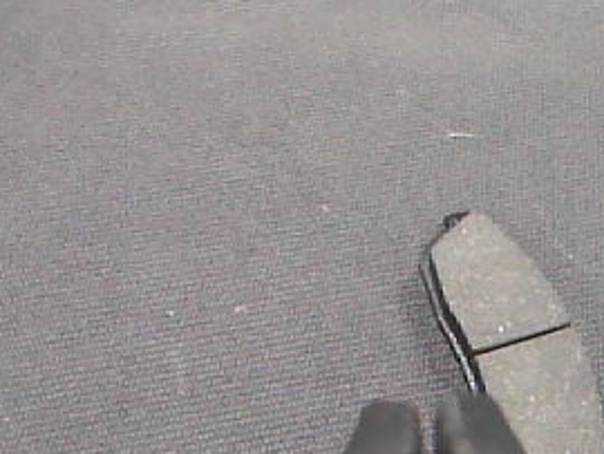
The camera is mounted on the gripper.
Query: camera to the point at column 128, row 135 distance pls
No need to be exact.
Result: Approx. 38 cm.
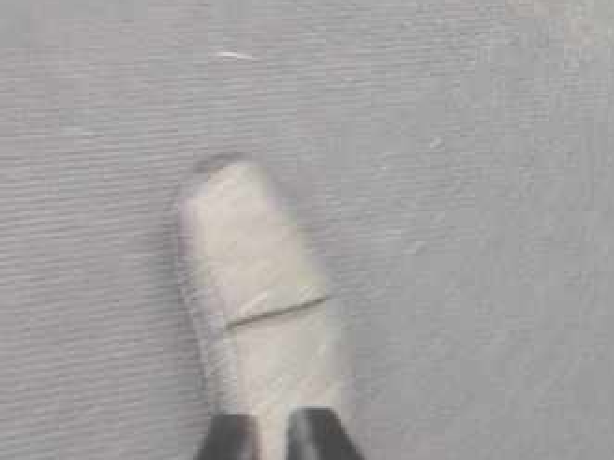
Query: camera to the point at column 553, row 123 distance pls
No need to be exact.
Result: Approx. 32 cm.
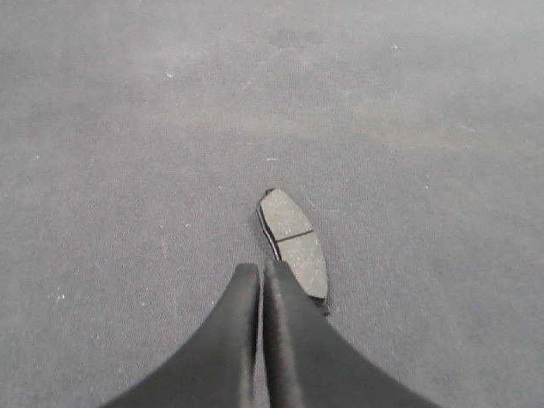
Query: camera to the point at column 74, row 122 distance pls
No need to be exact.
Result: Approx. 39 cm.
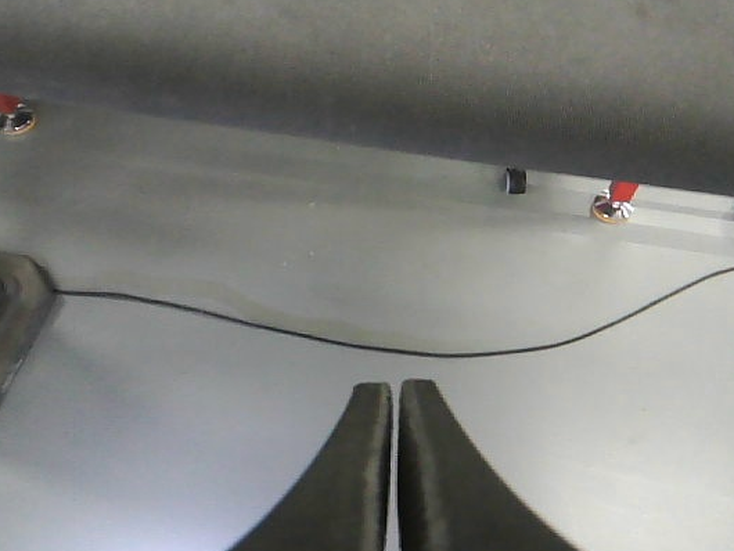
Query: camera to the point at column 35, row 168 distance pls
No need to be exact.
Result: Approx. 146 cm.
